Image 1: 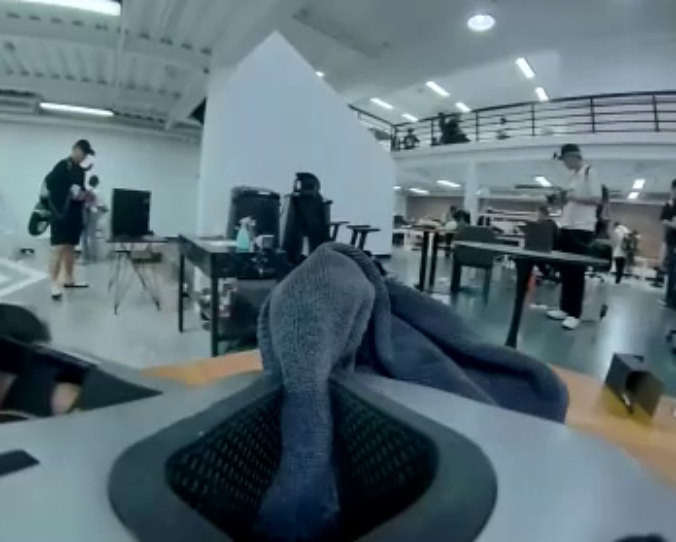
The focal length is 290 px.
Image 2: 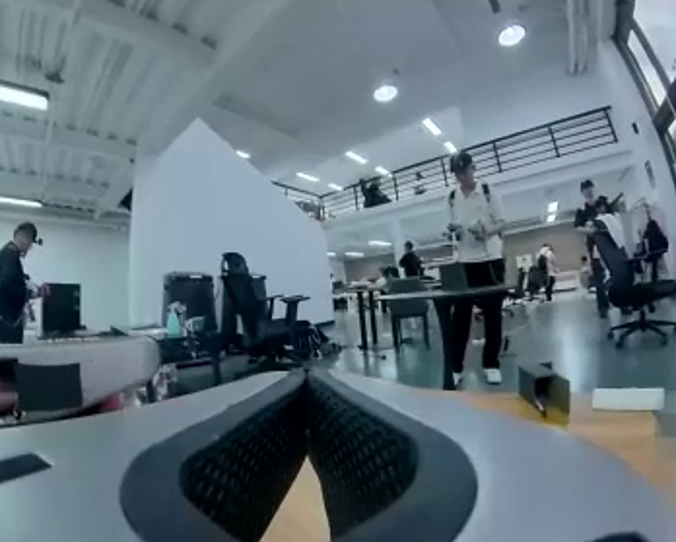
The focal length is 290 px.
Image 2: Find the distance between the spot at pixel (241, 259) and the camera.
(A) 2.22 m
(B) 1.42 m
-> A
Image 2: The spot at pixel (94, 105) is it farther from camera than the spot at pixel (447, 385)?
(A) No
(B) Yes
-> B
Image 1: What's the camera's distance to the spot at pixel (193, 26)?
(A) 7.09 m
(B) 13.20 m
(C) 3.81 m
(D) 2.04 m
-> D
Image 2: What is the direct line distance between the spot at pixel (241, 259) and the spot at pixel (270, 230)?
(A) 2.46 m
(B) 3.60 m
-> A
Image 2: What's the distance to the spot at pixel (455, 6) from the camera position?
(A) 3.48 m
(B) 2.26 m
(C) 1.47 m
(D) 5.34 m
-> A
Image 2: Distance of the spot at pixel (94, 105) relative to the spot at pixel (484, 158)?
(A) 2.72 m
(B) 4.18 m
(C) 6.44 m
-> C
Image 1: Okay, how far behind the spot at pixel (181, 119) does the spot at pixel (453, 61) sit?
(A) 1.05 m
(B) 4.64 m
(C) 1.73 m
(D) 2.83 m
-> A
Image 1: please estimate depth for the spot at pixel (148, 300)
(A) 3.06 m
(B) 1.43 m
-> A
